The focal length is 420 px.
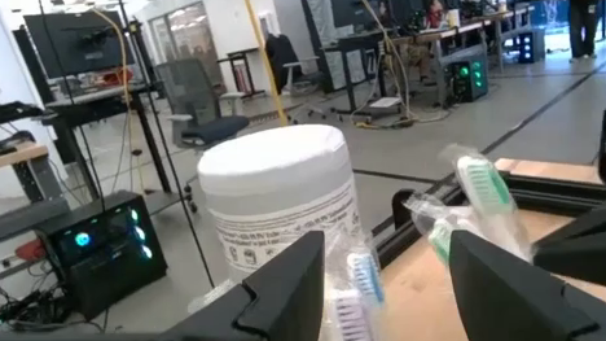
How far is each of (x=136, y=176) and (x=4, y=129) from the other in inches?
38.56

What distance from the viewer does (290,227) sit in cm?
26.6

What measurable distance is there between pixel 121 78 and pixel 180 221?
3.407ft

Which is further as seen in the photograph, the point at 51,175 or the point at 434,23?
the point at 434,23

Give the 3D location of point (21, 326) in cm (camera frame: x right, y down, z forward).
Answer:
(-136.6, 75.9, 218.2)

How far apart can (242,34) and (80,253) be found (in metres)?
4.211

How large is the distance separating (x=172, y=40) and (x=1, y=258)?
4.070m

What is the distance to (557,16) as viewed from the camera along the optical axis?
4842 millimetres

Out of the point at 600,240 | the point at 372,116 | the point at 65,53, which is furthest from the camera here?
the point at 372,116

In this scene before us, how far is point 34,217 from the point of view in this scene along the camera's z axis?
2189mm

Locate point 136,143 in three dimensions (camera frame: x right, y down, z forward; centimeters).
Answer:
(-125.7, -20.8, 334.3)

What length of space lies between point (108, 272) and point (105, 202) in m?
0.356

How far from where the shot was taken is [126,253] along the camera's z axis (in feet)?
7.431

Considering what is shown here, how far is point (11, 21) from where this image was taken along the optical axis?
4.091 meters

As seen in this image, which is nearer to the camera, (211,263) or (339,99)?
(211,263)

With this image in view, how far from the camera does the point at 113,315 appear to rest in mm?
2133

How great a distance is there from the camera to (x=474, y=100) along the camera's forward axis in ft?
14.567

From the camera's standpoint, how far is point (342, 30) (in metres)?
4.514

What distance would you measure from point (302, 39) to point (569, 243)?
18.808 feet

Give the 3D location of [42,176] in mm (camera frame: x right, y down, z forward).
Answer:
(-1331, 33, 2289)

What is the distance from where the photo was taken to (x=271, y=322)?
0.062 m

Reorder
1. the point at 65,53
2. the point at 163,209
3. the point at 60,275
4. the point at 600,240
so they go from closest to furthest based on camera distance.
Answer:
the point at 600,240 → the point at 60,275 → the point at 65,53 → the point at 163,209

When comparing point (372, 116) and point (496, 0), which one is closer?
point (372, 116)
